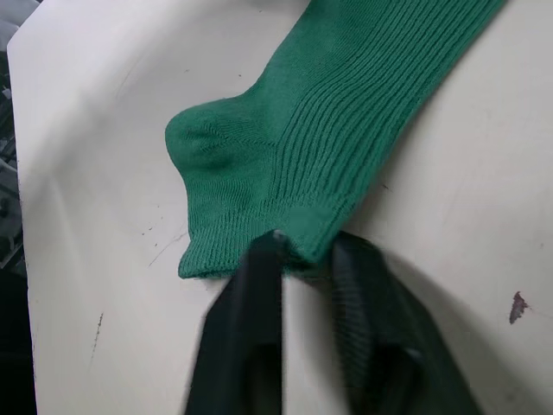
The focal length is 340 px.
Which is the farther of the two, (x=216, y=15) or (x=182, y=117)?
(x=216, y=15)

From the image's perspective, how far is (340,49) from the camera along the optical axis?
13.1 centimetres

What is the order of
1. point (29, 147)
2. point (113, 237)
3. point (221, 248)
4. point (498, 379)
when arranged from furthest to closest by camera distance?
point (29, 147)
point (113, 237)
point (221, 248)
point (498, 379)

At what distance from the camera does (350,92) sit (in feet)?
0.38

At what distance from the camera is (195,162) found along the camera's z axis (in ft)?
0.46

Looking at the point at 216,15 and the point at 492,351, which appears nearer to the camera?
the point at 492,351

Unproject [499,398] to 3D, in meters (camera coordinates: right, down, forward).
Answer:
(0.051, 0.043, 0.075)

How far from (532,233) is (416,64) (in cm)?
6.3

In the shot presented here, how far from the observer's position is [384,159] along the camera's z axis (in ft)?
0.34

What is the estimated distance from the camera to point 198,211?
132mm

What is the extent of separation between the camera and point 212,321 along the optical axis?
68mm

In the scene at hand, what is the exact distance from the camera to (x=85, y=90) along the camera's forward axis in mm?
260

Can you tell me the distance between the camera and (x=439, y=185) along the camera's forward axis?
0.10 meters

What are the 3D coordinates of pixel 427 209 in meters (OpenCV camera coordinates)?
(0.044, 0.001, 0.098)

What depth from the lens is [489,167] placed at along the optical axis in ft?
0.32

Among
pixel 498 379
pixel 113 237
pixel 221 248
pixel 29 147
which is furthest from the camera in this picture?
pixel 29 147

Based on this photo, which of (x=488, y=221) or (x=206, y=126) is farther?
(x=206, y=126)

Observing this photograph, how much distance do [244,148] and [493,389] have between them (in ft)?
0.35

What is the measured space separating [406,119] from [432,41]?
32 mm

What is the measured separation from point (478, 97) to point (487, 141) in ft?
0.05

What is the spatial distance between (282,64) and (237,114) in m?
0.03

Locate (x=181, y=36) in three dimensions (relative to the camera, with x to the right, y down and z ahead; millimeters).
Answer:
(-63, -114, 224)

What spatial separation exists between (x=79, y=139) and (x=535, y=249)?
25.7 centimetres
